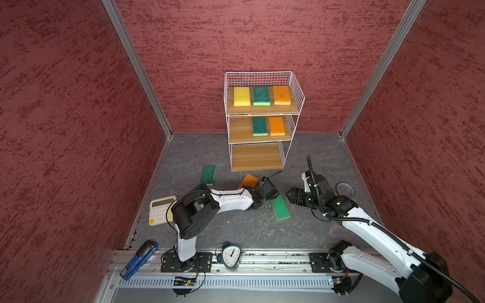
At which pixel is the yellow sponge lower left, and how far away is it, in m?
(241, 94), 0.779 m
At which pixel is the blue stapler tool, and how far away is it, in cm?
(148, 247), 76.7 cm
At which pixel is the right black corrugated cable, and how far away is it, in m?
(405, 248), 0.440 m
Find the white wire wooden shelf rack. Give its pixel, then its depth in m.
(263, 109), 0.751 m
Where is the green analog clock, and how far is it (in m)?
(229, 255), 0.741 m
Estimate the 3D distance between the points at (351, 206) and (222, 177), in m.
0.657
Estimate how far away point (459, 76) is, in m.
0.584
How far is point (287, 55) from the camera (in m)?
0.861
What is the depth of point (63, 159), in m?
0.555
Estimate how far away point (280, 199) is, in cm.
92.5
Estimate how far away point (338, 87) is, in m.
1.003
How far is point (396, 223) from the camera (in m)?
0.828
